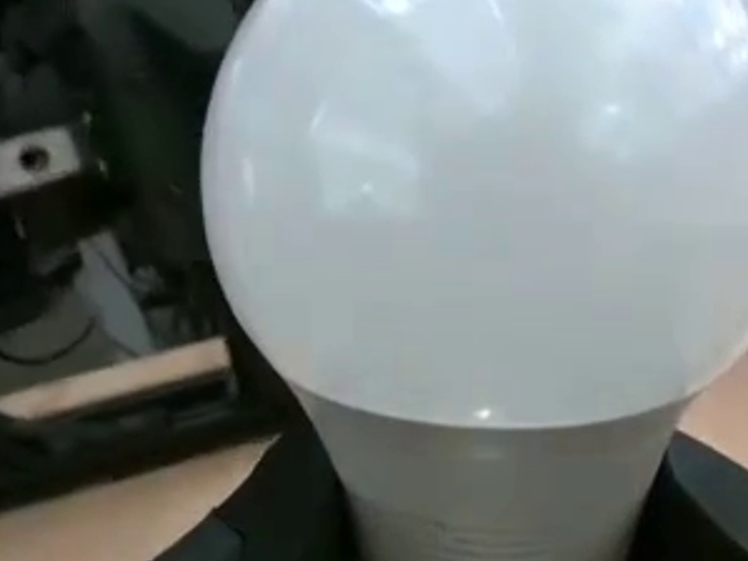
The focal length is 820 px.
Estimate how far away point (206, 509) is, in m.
0.369
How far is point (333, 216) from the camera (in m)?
0.063
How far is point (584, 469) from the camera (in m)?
0.070
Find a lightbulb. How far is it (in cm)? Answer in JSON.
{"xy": [509, 169], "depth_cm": 6.0}
